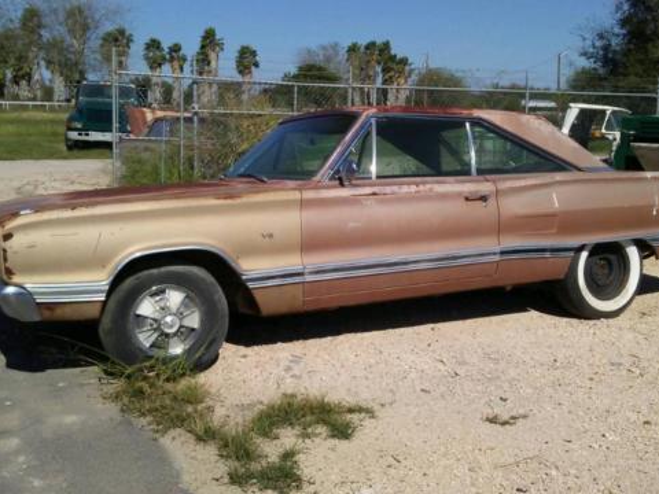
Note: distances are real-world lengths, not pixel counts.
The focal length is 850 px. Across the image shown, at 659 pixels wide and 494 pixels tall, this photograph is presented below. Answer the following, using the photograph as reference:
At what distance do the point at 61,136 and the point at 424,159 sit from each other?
2901 cm

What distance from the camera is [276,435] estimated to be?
412cm

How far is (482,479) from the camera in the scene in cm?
365

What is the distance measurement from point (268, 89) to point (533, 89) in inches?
222

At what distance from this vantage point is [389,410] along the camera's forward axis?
176 inches

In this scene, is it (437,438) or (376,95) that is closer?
(437,438)

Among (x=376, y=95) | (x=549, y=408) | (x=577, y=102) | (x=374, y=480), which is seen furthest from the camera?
(x=577, y=102)

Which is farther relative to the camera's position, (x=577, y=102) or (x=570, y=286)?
(x=577, y=102)

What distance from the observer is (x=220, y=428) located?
4127 mm

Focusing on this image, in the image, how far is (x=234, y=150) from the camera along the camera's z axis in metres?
12.9

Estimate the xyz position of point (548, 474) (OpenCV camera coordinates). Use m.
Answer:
(0.96, 1.00, 3.69)

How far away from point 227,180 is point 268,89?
8.17 meters

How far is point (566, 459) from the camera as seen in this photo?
384 centimetres

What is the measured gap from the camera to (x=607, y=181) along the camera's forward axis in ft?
19.9

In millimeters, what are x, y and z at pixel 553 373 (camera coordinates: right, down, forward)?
(1341, 759, 5031)

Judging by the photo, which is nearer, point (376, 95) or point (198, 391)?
point (198, 391)

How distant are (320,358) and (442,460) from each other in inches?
63.8

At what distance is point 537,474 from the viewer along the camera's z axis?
370 centimetres

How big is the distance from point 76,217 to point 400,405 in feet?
6.60

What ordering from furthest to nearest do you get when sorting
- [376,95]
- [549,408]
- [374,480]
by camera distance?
[376,95] → [549,408] → [374,480]

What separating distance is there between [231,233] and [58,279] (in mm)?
977

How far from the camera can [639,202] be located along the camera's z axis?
20.2ft

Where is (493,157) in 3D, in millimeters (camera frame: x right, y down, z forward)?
(1158, -635, 5954)
